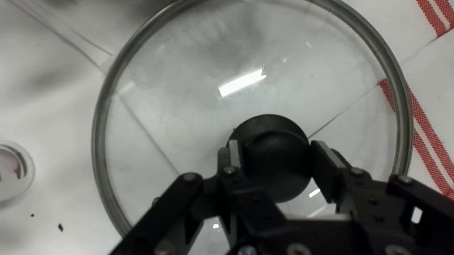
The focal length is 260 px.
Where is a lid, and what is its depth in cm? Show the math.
Location: (227, 61)
Opposite edges: (93, 130), (398, 65)
Size in pixels = sqrt((398 - 93)^2 + (130 - 65)^2) = 312 px
True size ≈ 23.9 cm
Depth = focal length * true size / size in pixels = 260 * 23.9 / 312 = 19.9 cm
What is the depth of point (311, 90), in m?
0.221
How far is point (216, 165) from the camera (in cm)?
21.8
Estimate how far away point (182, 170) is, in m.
0.214
